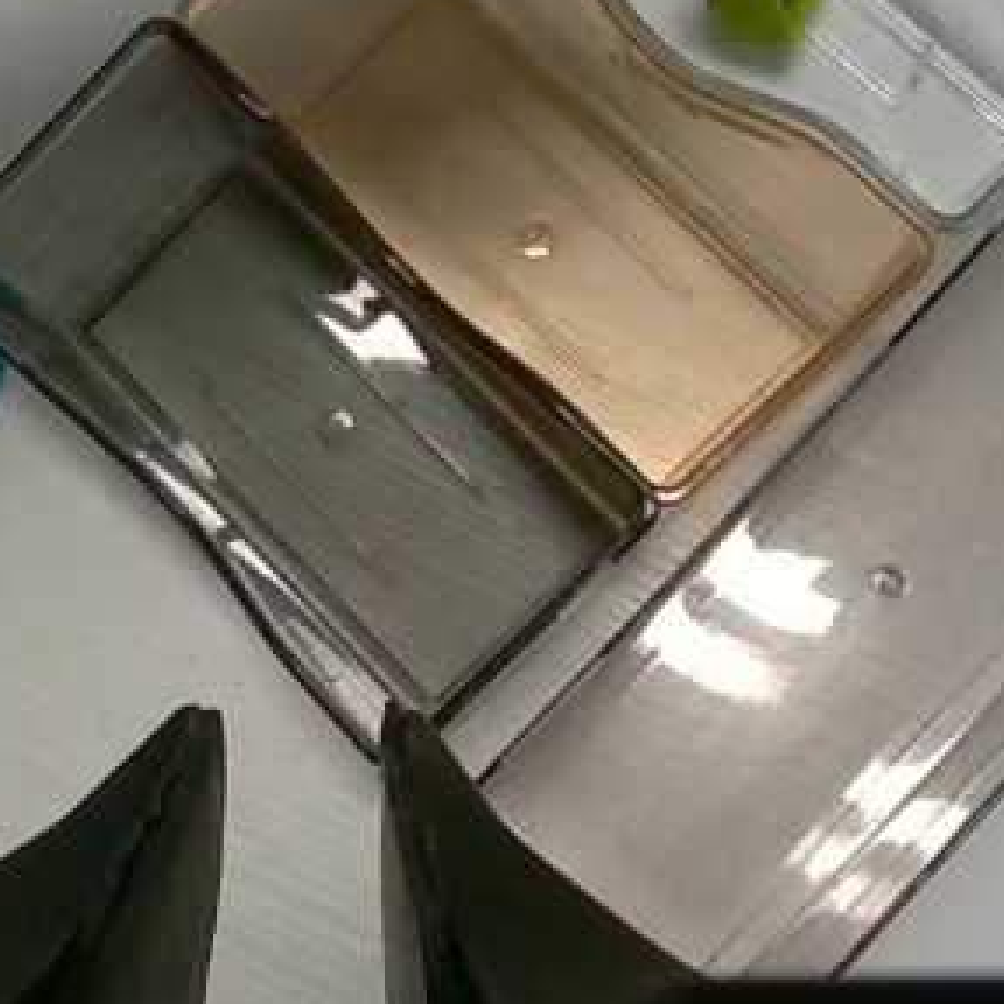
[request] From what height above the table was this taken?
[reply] 34.8 centimetres
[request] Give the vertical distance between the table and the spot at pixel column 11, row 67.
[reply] 0.0 centimetres
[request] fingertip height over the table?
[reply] 20.0 centimetres
